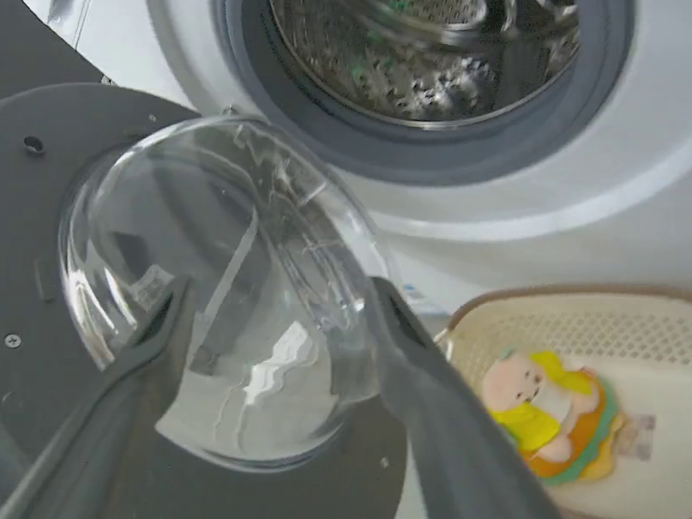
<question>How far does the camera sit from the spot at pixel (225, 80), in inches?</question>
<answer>18.0 inches</answer>
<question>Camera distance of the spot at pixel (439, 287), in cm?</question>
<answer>72.8 centimetres</answer>
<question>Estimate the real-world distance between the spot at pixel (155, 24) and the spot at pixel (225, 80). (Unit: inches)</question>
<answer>3.5 inches</answer>
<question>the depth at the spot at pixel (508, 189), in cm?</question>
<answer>48.4 centimetres</answer>
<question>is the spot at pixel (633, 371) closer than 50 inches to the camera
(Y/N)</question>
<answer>Y</answer>
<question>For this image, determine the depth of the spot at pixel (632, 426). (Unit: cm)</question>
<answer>53.4 centimetres</answer>
